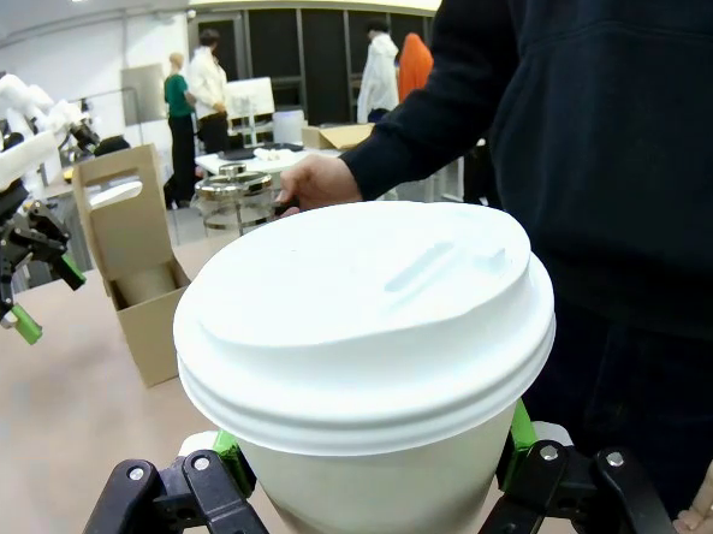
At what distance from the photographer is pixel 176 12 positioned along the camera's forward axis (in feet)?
16.782

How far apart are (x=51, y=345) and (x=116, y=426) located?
230 millimetres

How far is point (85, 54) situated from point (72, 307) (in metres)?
5.900

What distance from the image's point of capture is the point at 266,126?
5149 millimetres

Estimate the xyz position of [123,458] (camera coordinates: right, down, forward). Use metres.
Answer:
(-0.199, 0.162, 0.313)

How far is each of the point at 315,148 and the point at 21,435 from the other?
1579mm

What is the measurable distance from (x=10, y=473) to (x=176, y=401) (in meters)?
0.189

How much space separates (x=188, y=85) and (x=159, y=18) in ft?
8.074

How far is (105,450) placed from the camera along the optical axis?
1.049 ft

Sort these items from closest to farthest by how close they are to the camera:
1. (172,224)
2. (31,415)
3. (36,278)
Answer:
(31,415) < (36,278) < (172,224)

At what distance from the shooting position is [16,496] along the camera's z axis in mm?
254

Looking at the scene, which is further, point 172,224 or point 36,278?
point 172,224

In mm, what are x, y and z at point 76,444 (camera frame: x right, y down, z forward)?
(-258, 162, 323)

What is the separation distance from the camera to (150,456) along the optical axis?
1.042ft

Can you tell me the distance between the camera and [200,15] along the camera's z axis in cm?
525.4

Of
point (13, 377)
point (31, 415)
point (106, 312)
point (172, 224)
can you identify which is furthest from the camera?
point (172, 224)

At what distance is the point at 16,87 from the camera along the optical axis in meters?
1.445

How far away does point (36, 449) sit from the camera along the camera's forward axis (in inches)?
12.21

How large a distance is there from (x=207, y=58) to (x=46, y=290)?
3744mm

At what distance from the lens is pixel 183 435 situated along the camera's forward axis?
1.119 ft

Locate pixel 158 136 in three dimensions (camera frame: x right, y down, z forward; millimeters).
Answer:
(-2754, -1822, 5513)

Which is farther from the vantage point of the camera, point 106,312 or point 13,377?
point 106,312

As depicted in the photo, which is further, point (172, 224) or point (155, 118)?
point (155, 118)
